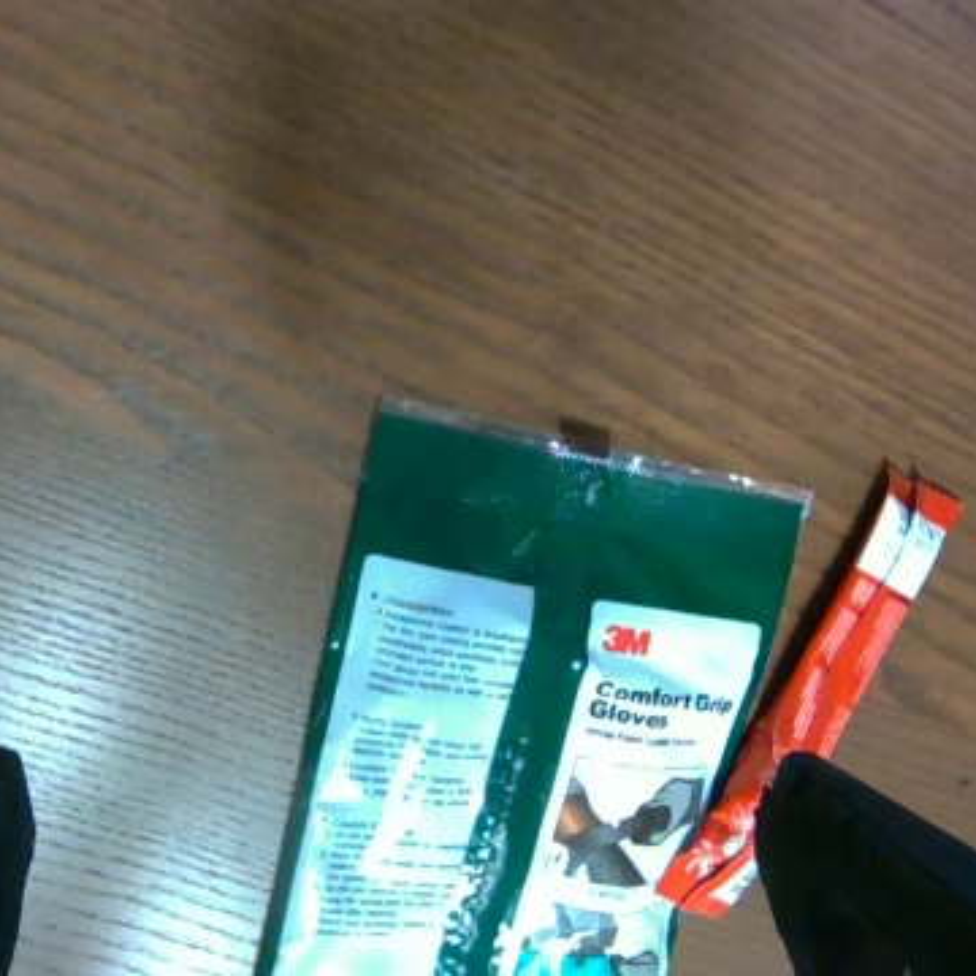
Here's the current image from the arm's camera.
The green pack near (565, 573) left of the gripper?
Answer: no
How far must the end effector move forward until its tips are level with the green pack? Answer in inches. Round it.
Answer: about 6 inches
